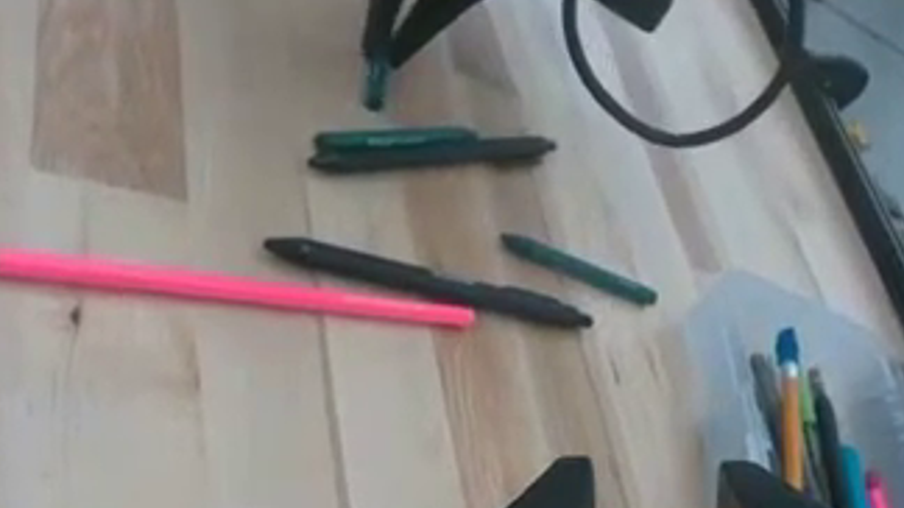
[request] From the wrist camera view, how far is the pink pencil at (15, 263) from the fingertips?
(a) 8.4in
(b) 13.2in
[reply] a
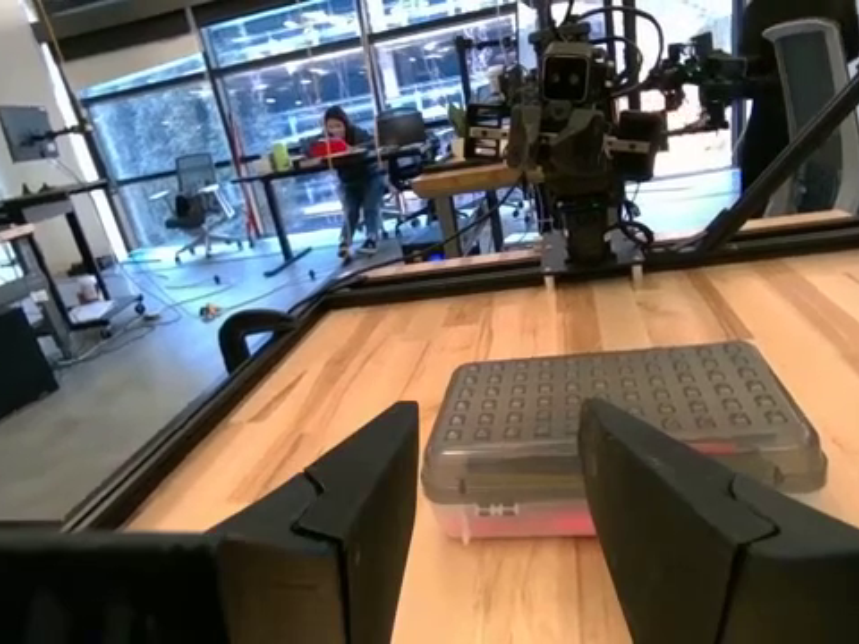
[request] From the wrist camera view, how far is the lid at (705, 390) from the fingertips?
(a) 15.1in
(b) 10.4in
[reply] b
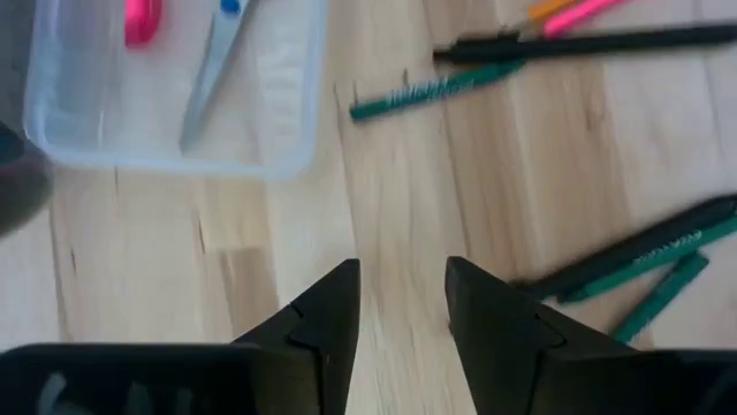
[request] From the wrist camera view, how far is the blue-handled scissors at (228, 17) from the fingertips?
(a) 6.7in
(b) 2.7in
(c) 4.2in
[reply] a
